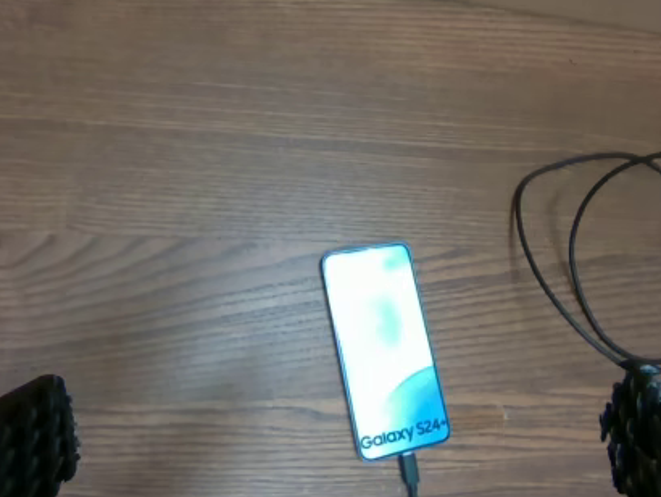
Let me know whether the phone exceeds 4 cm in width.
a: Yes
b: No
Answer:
a
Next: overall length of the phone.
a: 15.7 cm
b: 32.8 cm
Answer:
a
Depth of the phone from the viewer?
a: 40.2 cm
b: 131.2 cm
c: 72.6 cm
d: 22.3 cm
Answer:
a
